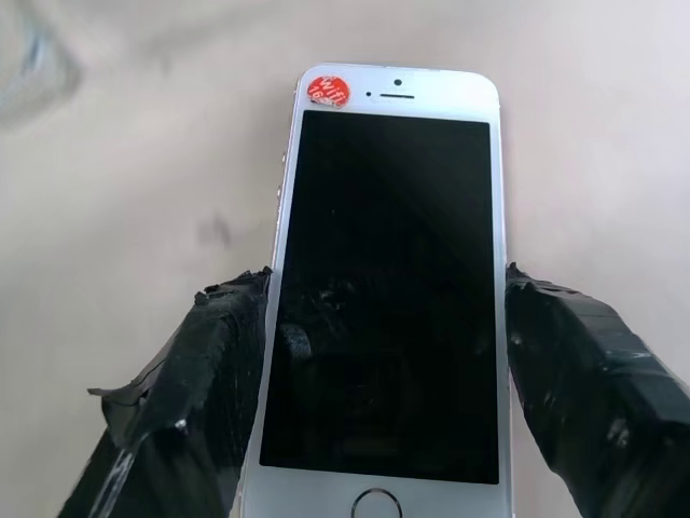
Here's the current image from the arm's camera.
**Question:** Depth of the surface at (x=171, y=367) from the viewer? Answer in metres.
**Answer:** 0.062 metres.

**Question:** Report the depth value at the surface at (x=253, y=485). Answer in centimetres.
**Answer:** 8.7 centimetres.

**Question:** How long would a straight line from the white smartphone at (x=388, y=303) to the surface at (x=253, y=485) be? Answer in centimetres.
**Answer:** 4.8 centimetres.

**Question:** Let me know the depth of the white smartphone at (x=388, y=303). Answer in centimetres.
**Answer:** 9.7 centimetres.

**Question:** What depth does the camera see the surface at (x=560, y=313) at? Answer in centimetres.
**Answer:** 7.2 centimetres.

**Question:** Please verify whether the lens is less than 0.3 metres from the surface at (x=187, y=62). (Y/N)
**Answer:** Y.

